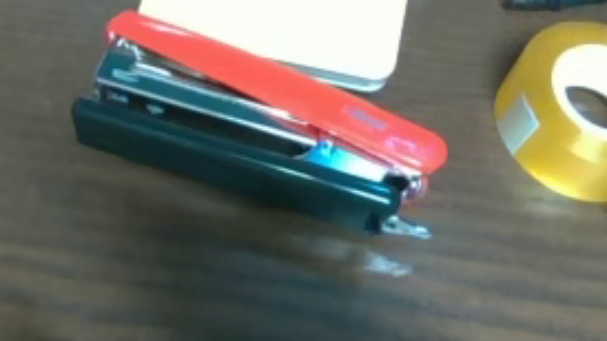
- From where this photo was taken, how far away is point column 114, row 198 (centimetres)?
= 19.8
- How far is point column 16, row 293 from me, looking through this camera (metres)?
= 0.180
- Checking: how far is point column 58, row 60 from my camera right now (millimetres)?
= 217
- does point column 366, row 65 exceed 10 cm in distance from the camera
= yes
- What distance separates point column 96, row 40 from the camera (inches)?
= 8.8
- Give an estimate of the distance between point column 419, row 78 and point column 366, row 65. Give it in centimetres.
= 2.9
